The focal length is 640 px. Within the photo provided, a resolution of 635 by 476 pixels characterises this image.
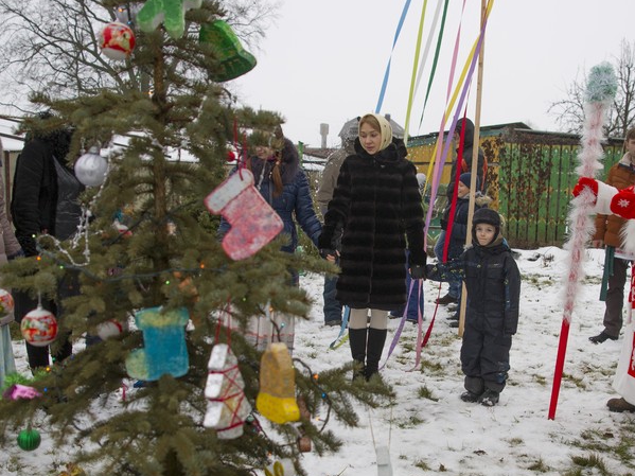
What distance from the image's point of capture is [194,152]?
1860mm

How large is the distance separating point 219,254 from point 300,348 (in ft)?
13.8

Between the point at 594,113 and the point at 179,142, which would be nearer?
the point at 179,142

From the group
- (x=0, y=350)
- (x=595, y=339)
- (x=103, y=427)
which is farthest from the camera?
(x=595, y=339)

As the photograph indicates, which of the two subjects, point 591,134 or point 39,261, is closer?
point 39,261

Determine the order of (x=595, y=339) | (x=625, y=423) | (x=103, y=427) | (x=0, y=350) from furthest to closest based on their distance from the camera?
(x=595, y=339) > (x=625, y=423) > (x=0, y=350) > (x=103, y=427)

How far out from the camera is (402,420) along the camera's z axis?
4231mm

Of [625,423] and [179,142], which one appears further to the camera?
[625,423]

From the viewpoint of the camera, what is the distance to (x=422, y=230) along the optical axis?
442 cm

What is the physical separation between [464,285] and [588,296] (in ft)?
11.4

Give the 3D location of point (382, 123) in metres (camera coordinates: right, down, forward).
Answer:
(0.40, -0.72, 4.10)

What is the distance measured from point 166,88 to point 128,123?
0.33 metres

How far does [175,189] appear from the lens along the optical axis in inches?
74.8

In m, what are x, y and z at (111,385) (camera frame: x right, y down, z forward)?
(-0.60, 0.43, 1.82)

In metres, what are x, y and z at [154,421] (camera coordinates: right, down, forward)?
(-0.42, 0.47, 1.60)

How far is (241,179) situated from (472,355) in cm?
350

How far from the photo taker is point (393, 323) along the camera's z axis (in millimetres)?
7086

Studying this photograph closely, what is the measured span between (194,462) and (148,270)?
0.60 m

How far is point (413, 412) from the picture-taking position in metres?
4.38

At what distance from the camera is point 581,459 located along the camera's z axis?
145 inches

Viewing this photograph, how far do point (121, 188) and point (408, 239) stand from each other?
296 cm

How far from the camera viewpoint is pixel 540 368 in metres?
5.56

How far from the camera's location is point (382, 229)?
4.40 meters
